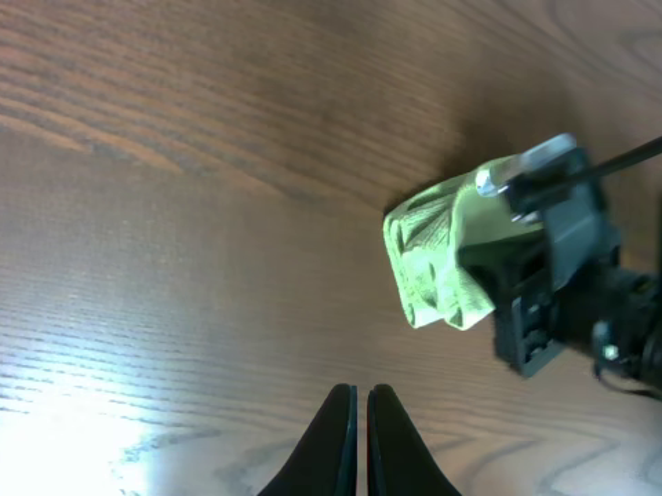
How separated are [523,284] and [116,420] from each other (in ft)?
0.930

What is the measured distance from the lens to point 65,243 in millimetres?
307

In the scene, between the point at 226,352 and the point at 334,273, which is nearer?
the point at 226,352

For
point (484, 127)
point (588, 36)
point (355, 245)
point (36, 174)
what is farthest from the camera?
point (588, 36)

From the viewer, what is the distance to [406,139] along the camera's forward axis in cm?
38.1

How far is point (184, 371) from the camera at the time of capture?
329mm

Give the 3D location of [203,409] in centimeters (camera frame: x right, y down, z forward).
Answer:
(-9.3, 11.9, 33.3)

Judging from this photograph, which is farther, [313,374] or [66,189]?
[313,374]

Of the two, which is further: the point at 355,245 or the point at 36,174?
the point at 355,245

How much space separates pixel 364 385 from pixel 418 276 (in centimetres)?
10.2

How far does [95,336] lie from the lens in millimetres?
313

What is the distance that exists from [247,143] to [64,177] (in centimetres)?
12.4

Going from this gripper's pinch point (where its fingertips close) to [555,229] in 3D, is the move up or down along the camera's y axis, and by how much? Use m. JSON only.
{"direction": "up", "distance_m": 0.044}

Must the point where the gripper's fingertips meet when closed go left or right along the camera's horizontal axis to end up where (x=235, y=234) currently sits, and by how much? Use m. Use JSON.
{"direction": "left", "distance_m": 0.076}

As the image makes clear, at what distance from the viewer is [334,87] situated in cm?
36.2

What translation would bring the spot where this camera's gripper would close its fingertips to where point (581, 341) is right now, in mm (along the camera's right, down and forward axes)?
(133, 18, 143)

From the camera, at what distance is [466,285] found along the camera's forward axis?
332 mm

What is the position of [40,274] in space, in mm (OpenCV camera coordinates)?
(-189, 18, 303)

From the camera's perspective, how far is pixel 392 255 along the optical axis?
36.9 centimetres

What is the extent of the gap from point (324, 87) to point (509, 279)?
8.32 inches

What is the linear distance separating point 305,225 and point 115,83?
16.5 centimetres

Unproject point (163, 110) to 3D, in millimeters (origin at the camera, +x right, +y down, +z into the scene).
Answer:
(-118, -97, 324)

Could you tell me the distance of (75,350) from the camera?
30.9 centimetres

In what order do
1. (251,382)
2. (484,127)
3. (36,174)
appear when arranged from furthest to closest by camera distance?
(484,127) → (251,382) → (36,174)

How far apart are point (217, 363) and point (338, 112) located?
216 mm

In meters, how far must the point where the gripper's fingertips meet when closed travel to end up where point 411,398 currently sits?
0.311

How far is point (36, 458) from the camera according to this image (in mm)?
303
